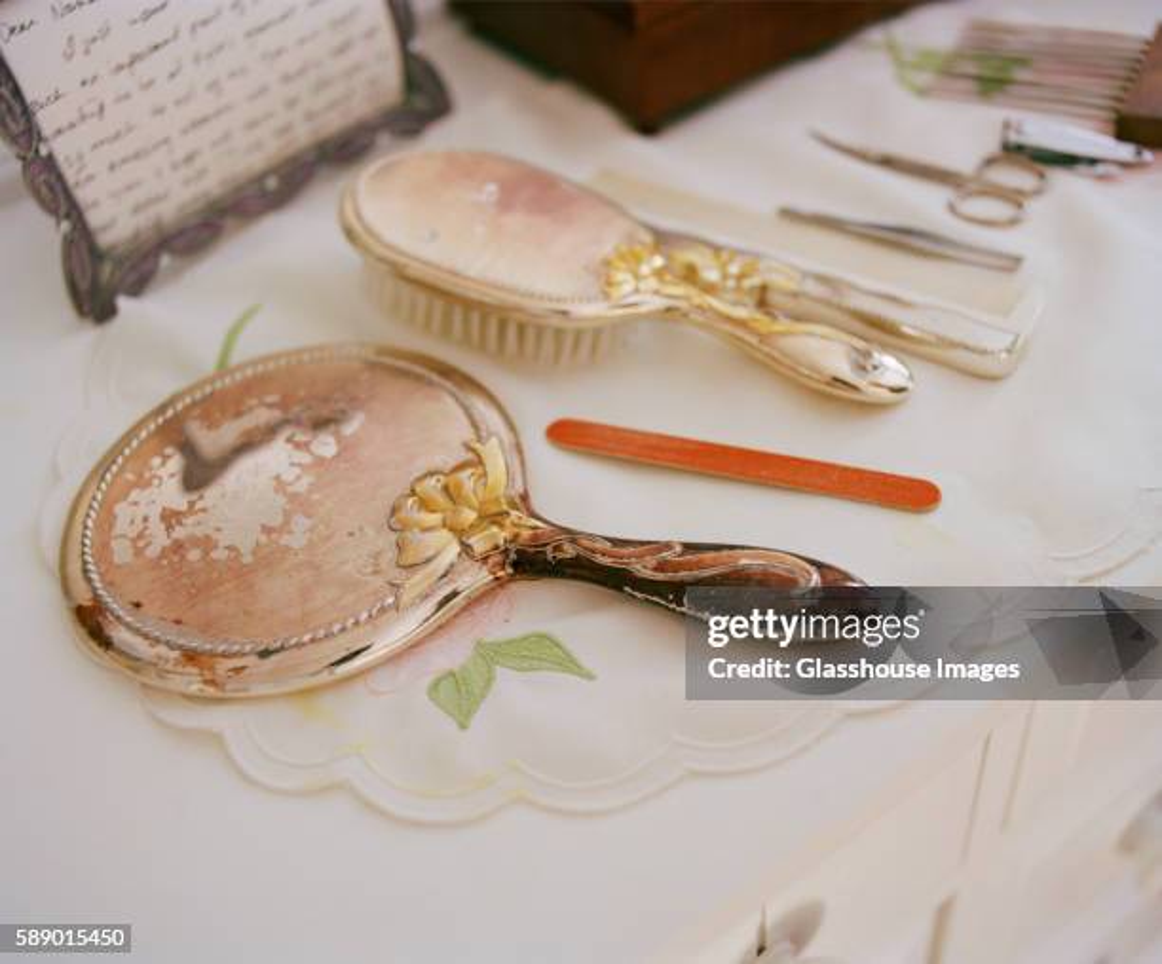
the nail file at (747, 465)_width: 0.9 cm
the manicure scissors at (971, 186) length: 8.0 cm
larger physical object the silver metal tool at (910, 240) or the nail file at (747, 465): the nail file
